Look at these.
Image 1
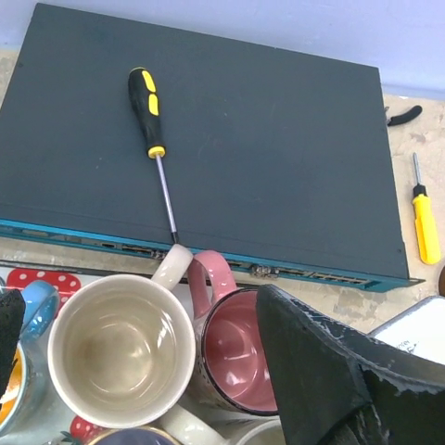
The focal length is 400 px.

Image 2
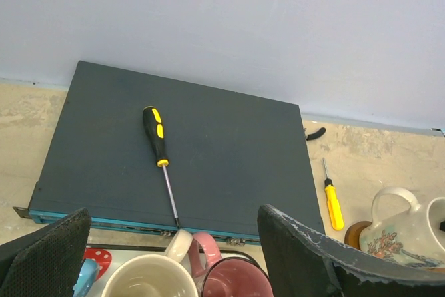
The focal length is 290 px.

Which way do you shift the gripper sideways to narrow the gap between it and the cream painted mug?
right
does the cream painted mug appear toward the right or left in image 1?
left
